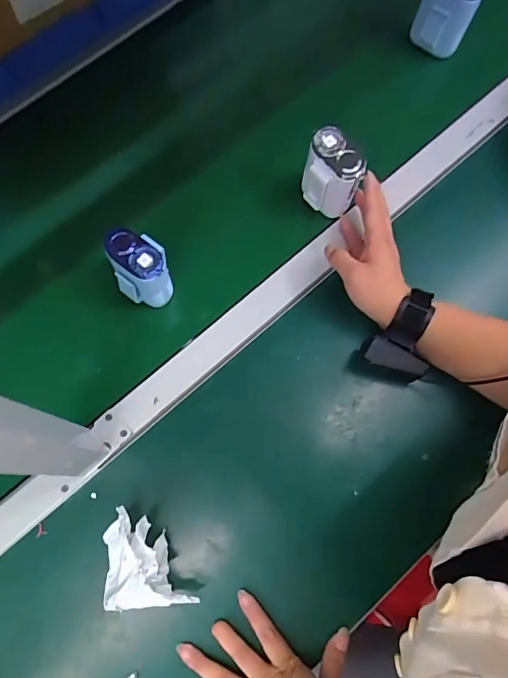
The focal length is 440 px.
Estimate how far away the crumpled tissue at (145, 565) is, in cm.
43.7
